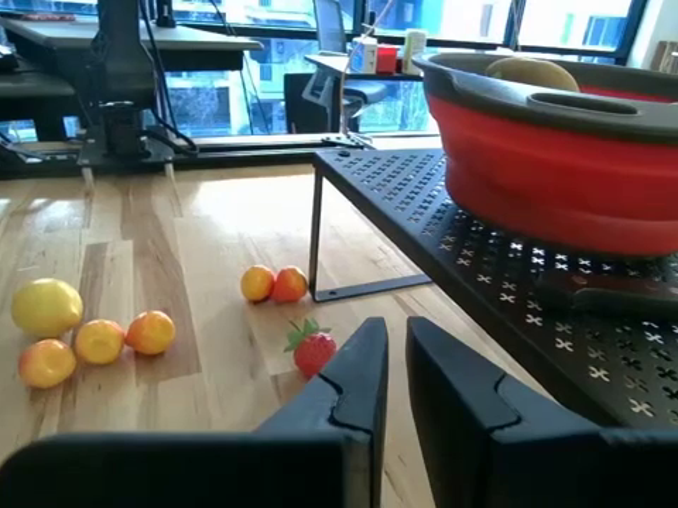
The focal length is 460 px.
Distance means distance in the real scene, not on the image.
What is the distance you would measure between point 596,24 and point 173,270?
460.4 cm

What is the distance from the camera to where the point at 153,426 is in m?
0.286

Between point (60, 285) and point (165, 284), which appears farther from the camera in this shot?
point (165, 284)

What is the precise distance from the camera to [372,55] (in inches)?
91.78

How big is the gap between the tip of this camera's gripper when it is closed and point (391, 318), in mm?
294

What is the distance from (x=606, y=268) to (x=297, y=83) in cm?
355.4

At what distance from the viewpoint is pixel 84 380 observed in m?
0.318

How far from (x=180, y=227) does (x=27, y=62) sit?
2.636 feet

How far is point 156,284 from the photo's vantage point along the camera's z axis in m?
0.430

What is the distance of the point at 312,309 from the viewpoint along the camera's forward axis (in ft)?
1.335

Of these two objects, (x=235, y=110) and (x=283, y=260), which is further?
(x=235, y=110)

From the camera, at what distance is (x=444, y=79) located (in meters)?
0.208

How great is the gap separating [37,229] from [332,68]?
2227 millimetres

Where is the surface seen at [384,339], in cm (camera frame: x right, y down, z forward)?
(0.9, 1.7, 9.2)

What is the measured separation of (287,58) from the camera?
11.440ft

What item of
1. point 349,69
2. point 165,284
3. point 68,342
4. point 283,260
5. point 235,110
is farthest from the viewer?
point 235,110

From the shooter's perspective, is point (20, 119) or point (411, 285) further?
point (20, 119)

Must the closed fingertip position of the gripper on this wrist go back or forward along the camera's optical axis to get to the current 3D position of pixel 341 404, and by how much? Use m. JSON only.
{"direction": "back", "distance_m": 0.044}

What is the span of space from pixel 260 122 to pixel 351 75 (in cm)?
138.1

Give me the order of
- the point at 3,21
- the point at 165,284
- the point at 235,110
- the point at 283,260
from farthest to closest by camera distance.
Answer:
1. the point at 235,110
2. the point at 3,21
3. the point at 283,260
4. the point at 165,284

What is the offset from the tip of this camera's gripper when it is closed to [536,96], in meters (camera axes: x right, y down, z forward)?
(0.060, -0.079, 0.063)

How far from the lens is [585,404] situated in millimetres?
140

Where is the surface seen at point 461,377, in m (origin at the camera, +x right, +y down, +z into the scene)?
(0.020, 0.020, 0.072)

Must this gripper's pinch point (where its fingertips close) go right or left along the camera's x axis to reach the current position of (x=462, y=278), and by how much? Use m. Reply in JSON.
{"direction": "right", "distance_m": 0.039}

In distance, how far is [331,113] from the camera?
115.72 inches

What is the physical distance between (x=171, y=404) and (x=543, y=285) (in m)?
0.244

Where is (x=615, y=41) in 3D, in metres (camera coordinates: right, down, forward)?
(2.437, -1.877, 3.890)
